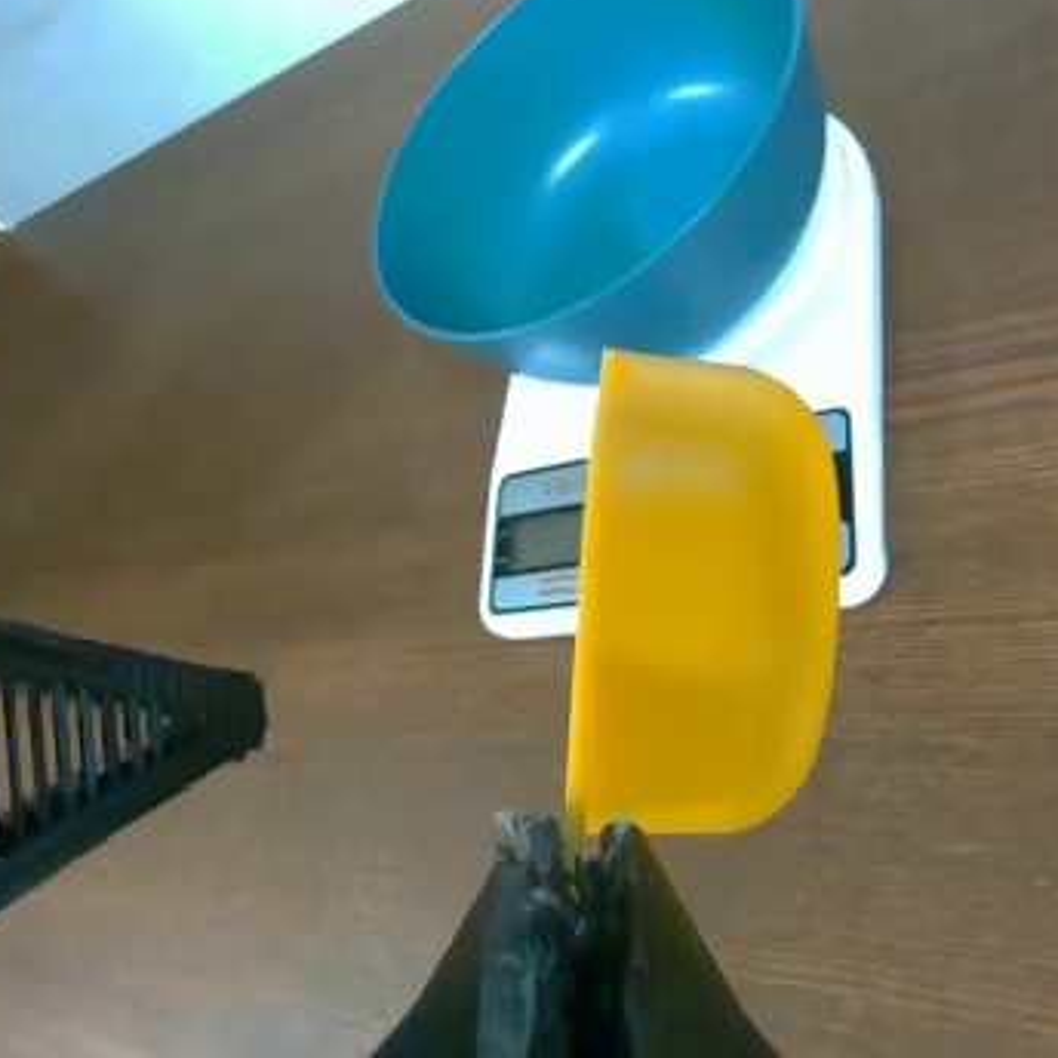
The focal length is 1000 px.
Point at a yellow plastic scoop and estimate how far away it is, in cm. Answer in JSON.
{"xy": [705, 644], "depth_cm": 10.2}
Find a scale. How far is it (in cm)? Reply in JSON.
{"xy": [807, 333], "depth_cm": 33.7}
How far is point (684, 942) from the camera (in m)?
0.069
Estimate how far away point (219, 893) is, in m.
0.412
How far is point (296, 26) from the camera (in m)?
0.724
